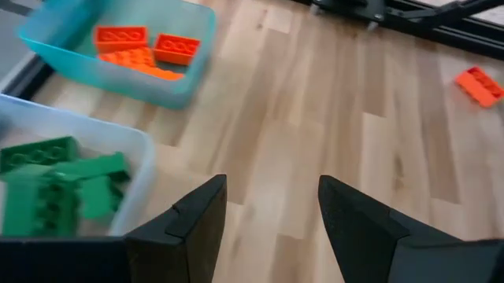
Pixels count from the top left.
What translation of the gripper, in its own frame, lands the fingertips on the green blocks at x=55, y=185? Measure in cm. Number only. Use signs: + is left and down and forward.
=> (+17.2, +4.6, +8.5)
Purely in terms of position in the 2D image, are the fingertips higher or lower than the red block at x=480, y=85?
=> lower
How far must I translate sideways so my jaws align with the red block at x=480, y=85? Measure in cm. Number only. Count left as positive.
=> -33.2
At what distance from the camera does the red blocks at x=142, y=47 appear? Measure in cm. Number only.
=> 33.0
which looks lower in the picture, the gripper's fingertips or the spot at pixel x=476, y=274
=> the spot at pixel x=476, y=274
